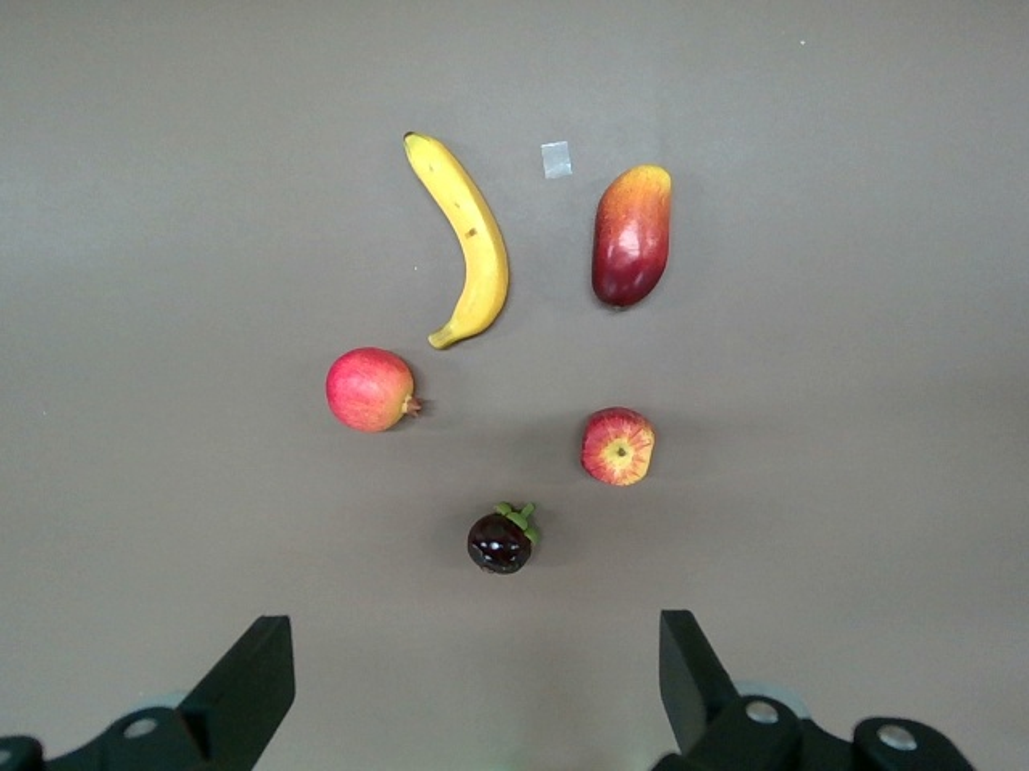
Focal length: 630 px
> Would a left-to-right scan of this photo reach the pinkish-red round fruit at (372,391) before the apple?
yes
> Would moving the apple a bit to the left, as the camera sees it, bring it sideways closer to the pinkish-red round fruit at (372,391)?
yes
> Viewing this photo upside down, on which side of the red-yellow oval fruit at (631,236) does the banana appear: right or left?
right
